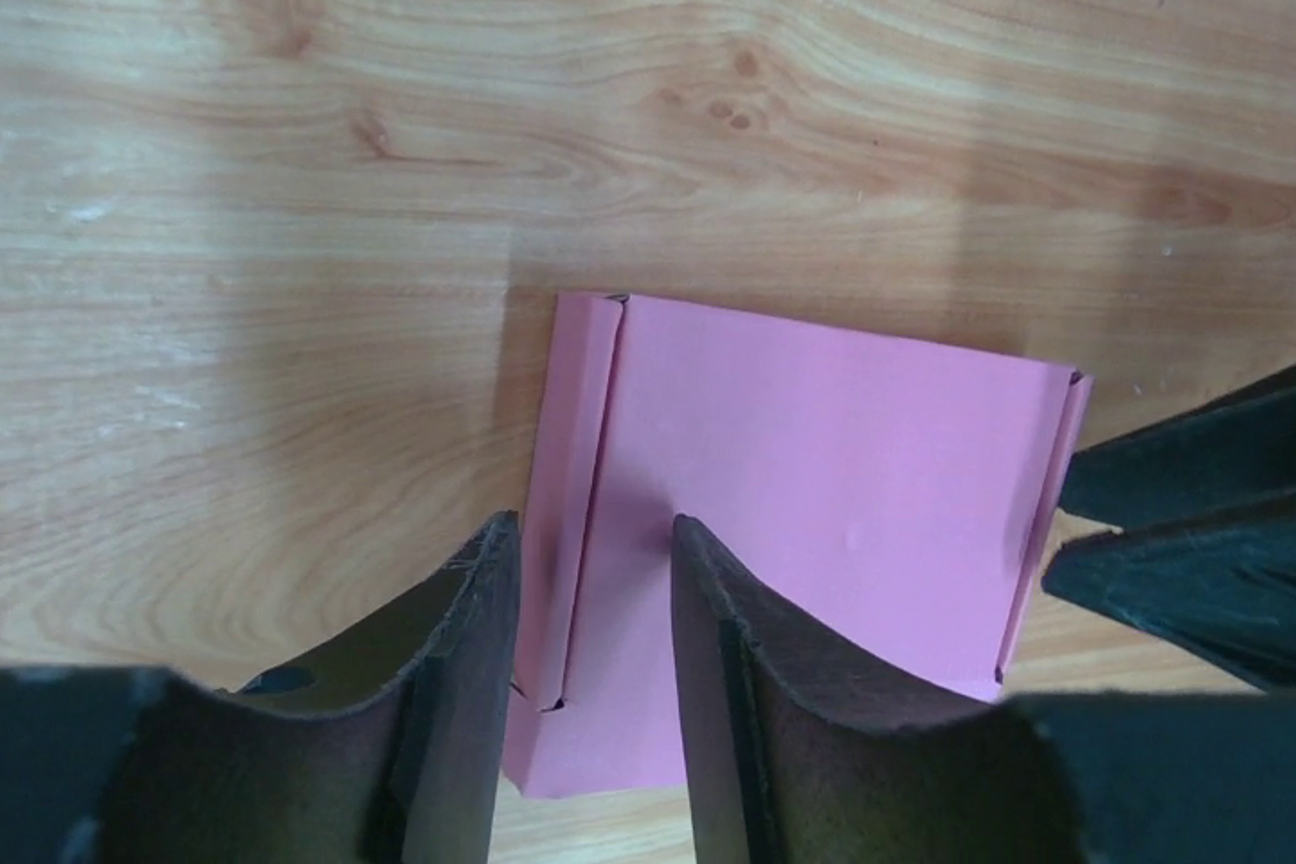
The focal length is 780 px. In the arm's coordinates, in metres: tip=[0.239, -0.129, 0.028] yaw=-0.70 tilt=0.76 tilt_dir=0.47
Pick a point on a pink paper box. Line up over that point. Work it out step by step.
Pink paper box: at (859, 450)
Going straight down, the gripper lands at: (593, 530)
Gap right in the image: about 0.059 m
Gap up in the image: about 0.013 m
Image right, in the arm's axes = (cos(yaw), sin(yaw)) = (cos(-0.70), sin(-0.70)) = (0.765, -0.644)
Image up, in the arm's axes = (-sin(yaw), cos(yaw)) = (0.644, 0.765)
Move = gap right * image right + gap up * image up = 0.059 * (0.765, -0.644) + 0.013 * (0.644, 0.765) = (0.054, -0.028) m
Target = tip + move = (0.239, -0.129) + (0.054, -0.028) = (0.293, -0.157) m
Length of the move = sqrt(0.054^2 + (-0.028)^2) = 0.061 m
Lined up before moving (within 0.02 m)? 0.061 >= 0.02, so no
